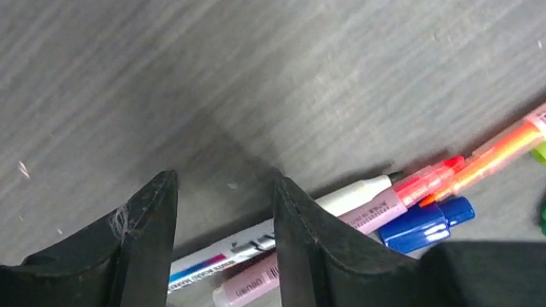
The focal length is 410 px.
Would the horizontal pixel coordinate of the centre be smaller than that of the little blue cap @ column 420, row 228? Yes.
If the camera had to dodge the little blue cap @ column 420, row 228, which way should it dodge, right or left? Left.
